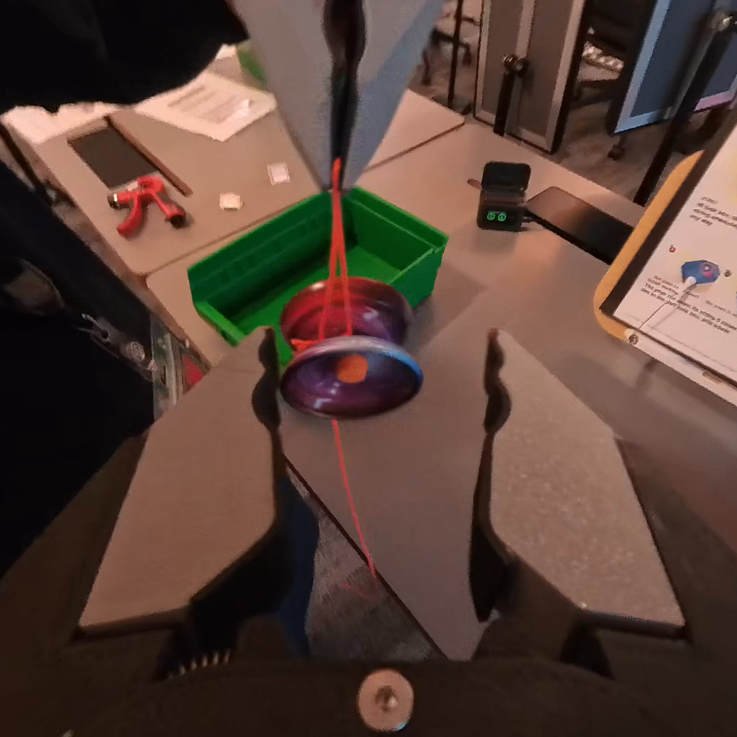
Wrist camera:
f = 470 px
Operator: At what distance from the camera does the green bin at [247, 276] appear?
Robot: Roughly 69.5 centimeters.
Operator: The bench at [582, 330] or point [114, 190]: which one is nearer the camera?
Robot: The bench at [582, 330] is closer to the camera.
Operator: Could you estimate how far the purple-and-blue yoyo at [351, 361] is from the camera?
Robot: I'd estimate 12.0 centimeters.
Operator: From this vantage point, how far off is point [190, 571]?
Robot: Estimated at 6.7 centimeters.
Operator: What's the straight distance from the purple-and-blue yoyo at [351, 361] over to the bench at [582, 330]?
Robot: Best guess: 63.1 centimeters.
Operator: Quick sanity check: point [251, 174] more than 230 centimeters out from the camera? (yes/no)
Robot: No
